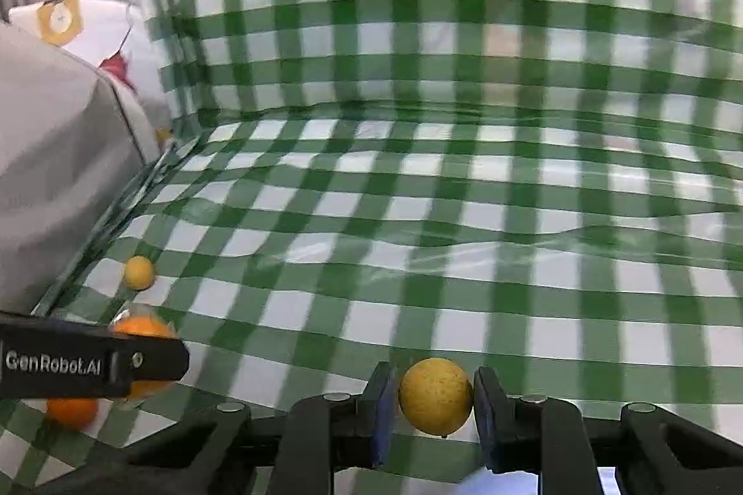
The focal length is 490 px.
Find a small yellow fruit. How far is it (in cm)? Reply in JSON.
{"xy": [435, 394], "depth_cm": 13.2}
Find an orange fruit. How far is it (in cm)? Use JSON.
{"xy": [74, 415], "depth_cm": 25.0}
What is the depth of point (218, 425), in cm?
8.3
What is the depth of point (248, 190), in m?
0.424
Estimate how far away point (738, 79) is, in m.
0.398
